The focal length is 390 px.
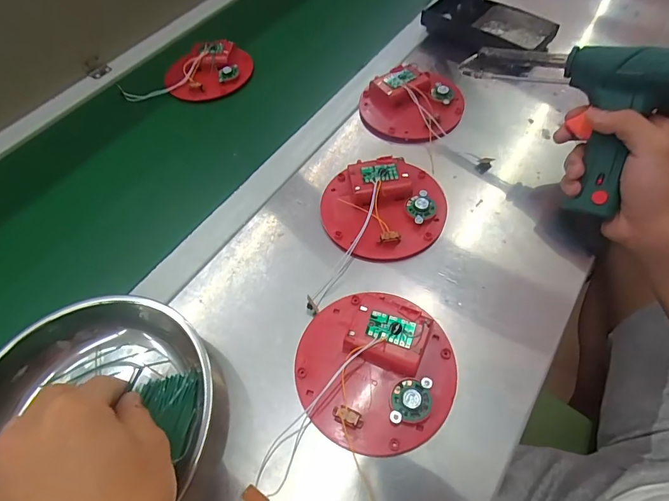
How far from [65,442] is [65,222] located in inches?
17.39

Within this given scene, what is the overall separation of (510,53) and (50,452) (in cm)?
47.3

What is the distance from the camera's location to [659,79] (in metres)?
0.31

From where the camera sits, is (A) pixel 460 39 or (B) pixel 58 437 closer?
(B) pixel 58 437

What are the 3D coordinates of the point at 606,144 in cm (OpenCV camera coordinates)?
(23.4, -9.1, 33.2)

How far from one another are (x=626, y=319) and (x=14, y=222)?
0.80 m

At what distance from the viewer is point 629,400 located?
17.49 inches

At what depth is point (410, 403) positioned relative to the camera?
282 millimetres

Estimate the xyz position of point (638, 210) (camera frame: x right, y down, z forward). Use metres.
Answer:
(0.253, -0.033, 0.324)

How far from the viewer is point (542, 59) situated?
0.37 metres

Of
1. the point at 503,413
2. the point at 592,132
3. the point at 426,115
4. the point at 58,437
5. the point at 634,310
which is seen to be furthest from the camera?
the point at 634,310

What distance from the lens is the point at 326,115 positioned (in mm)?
488

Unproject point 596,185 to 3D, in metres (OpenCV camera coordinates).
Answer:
(0.231, -0.057, 0.342)

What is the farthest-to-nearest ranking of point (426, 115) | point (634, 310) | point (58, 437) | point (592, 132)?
1. point (634, 310)
2. point (426, 115)
3. point (592, 132)
4. point (58, 437)

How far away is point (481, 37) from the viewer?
0.50 meters

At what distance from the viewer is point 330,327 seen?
1.075ft

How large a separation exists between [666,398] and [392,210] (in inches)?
14.20

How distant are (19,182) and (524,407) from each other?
617mm

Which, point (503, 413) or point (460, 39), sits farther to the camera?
point (460, 39)

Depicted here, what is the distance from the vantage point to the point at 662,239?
323mm

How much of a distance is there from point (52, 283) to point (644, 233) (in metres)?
0.68

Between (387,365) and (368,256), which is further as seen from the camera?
(368,256)

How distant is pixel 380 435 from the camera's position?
0.28 m
